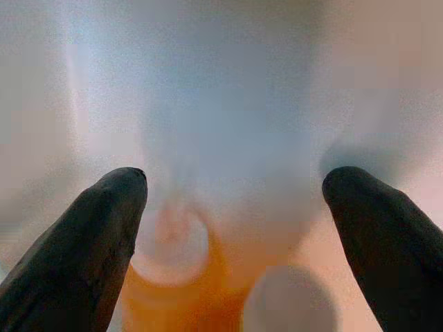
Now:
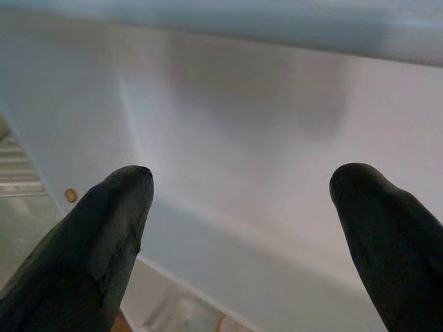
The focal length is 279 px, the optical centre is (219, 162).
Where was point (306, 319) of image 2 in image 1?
out of view
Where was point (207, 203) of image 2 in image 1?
out of view
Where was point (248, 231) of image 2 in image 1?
out of view
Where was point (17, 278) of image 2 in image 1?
on the gripper
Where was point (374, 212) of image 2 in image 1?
on the gripper
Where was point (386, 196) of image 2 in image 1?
on the gripper
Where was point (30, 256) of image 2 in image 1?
on the gripper
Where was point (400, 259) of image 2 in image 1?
on the gripper
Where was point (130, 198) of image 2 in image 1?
on the gripper
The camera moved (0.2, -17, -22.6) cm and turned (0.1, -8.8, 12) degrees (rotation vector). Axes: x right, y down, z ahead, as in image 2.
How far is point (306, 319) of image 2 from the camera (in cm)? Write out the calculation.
Match in image 1: out of view, so can't triangulate
Estimated depth: about 17.3 cm
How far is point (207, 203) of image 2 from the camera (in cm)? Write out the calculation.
Match in image 1: out of view, so can't triangulate
Estimated depth: about 23.2 cm
